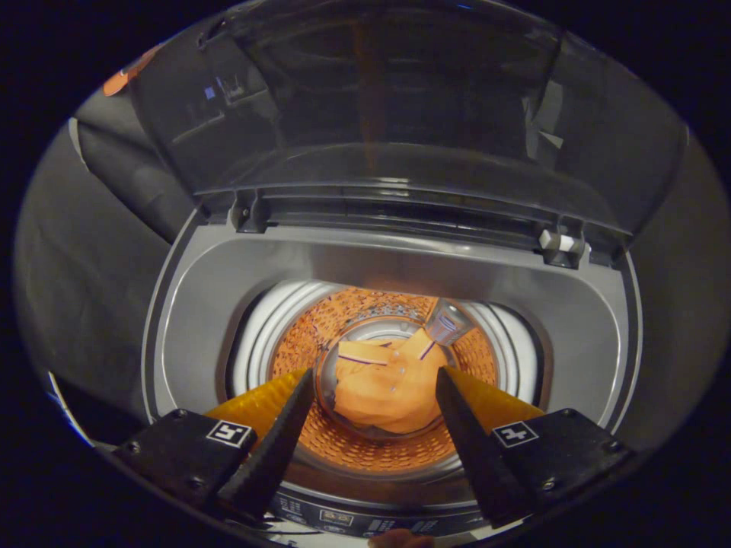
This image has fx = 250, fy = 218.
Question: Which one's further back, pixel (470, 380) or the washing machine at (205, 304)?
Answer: the washing machine at (205, 304)

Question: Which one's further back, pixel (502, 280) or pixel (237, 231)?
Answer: pixel (237, 231)

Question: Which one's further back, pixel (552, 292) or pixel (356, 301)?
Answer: pixel (356, 301)

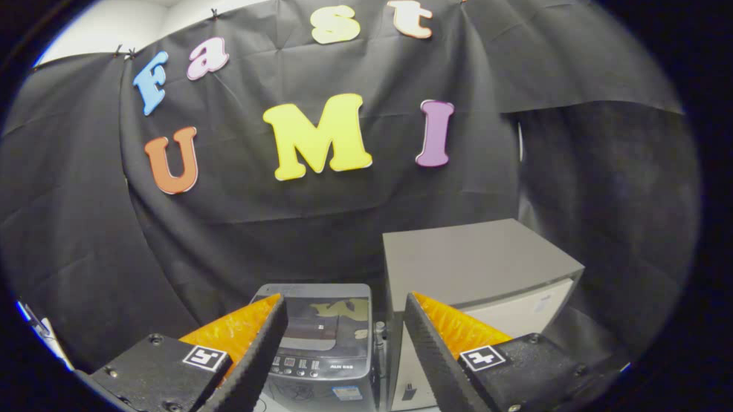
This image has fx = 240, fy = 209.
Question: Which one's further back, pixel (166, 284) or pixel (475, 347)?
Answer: pixel (166, 284)

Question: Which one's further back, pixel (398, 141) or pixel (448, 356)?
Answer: pixel (398, 141)

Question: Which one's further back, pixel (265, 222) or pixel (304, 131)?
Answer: pixel (265, 222)

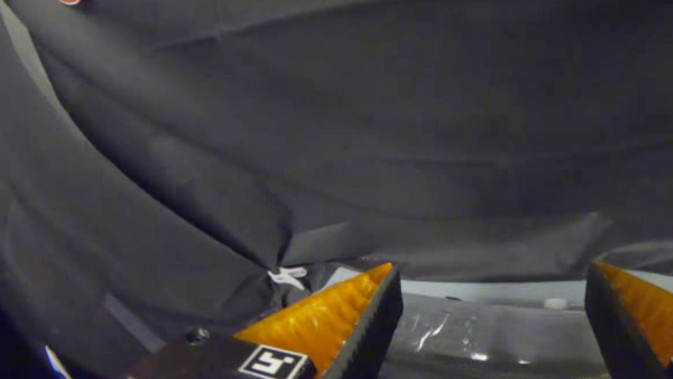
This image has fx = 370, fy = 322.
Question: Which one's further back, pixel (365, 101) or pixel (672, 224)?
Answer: pixel (672, 224)

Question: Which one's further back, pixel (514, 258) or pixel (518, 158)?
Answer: pixel (514, 258)

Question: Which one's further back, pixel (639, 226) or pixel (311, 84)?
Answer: pixel (639, 226)

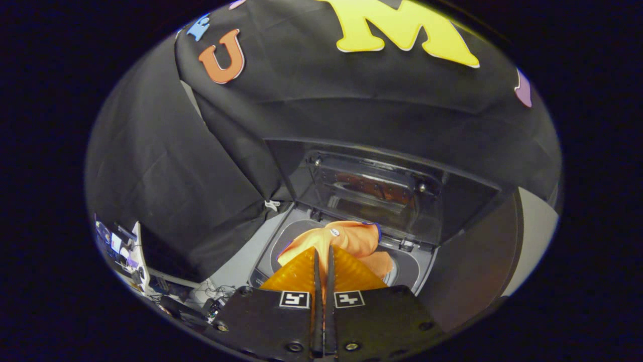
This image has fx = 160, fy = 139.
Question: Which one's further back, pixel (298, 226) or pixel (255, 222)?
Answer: pixel (255, 222)

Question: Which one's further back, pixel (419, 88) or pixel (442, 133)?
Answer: pixel (442, 133)

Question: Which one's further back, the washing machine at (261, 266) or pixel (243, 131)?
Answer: pixel (243, 131)

